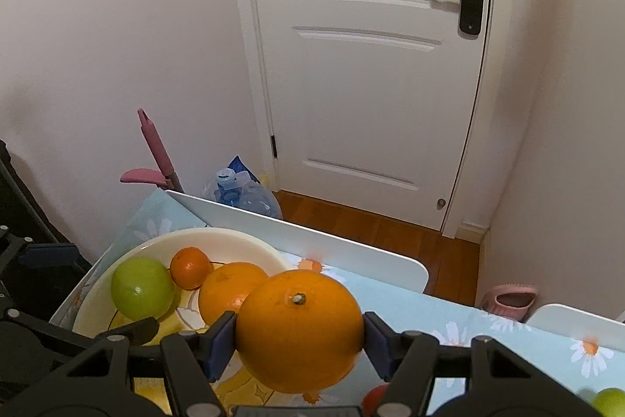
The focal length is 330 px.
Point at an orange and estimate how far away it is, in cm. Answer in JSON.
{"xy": [299, 326], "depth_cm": 11.9}
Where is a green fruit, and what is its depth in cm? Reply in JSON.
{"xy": [142, 288], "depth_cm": 22.8}
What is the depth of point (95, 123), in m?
0.644
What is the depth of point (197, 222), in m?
0.329
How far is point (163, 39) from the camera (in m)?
0.728
